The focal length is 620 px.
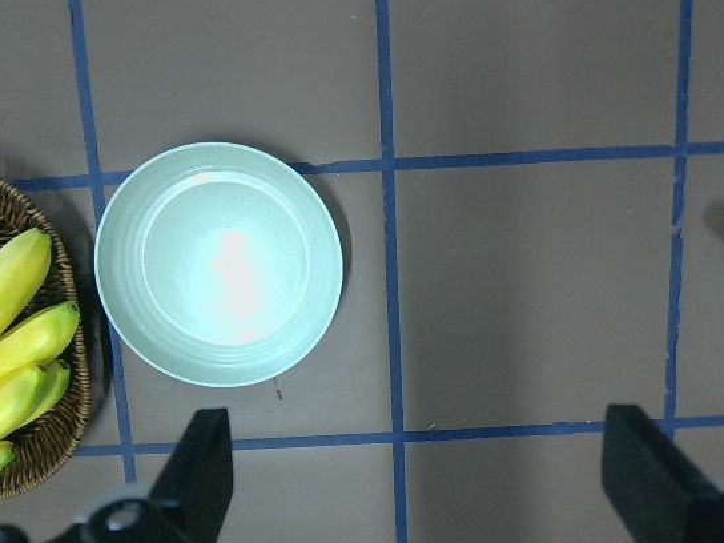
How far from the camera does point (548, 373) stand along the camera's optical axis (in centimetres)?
53.3

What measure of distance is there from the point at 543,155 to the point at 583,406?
219mm

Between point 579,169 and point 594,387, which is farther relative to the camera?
point 594,387

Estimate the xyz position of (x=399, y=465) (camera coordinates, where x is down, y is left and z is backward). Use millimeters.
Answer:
(171, -33, -549)

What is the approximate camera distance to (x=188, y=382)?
536mm

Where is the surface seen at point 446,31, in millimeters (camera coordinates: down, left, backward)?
(-188, -66, -485)

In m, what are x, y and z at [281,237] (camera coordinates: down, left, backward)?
(-0.028, 0.065, -0.508)

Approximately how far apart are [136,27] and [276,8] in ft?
0.361

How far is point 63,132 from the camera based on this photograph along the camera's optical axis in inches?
19.73

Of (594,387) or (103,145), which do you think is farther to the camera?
(594,387)

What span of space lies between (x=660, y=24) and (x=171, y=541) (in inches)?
20.64

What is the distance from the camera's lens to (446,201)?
1.666 feet

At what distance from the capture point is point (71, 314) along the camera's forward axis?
1.539ft

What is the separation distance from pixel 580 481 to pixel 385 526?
179 millimetres

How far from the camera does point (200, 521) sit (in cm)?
12.0

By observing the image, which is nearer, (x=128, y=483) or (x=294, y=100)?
(x=294, y=100)

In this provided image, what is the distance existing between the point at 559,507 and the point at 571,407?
9.5 centimetres

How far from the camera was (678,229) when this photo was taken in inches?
20.10

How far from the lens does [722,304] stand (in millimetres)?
522

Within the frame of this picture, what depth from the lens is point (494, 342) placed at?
1.733 ft

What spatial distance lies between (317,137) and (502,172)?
152 mm
